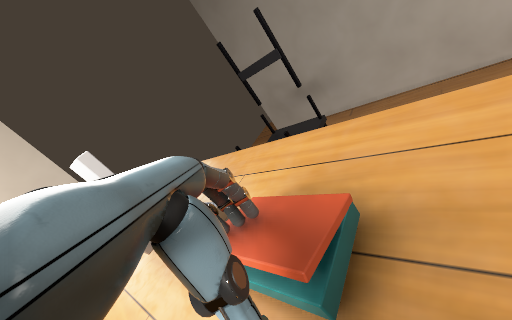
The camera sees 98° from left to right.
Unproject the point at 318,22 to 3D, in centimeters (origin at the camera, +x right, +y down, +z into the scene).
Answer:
(57.7, -126.9, 206.7)

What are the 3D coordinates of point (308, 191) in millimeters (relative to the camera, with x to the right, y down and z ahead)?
(75, 45, 319)

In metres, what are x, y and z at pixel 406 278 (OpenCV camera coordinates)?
(0.117, 0.092, 0.173)

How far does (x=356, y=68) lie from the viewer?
86.07 inches

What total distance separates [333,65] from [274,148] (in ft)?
7.008

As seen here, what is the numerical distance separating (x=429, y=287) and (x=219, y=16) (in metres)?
2.904

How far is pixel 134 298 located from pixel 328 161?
391 millimetres

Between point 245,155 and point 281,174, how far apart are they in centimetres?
18.8

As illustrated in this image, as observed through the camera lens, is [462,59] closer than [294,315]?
No

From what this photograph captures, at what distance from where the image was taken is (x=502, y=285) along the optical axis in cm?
14.1

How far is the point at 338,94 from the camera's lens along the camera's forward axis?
2453mm

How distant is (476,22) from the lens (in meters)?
1.605

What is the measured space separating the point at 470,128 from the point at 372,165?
0.102m

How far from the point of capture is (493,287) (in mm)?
143

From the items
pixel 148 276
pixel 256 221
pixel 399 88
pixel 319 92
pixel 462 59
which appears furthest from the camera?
pixel 319 92

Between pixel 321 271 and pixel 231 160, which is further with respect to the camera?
pixel 231 160

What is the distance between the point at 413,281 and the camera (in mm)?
169

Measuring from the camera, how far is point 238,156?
1.933 feet

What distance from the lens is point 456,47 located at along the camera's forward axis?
1.746m

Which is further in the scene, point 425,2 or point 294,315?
point 425,2

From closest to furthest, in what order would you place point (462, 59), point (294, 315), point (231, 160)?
point (294, 315) < point (231, 160) < point (462, 59)

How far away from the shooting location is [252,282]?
0.208 meters

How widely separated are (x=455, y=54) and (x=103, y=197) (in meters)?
2.509
